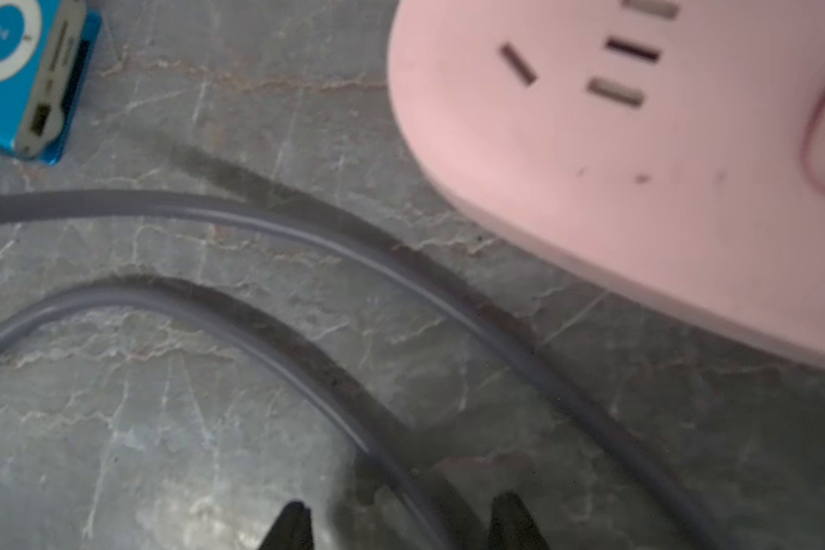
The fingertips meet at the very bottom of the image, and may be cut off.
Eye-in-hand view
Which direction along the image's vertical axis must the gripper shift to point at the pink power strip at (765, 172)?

It has to go up to point at the pink power strip at (765, 172).

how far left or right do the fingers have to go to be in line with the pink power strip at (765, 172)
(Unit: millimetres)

Probably 48 mm to the right.

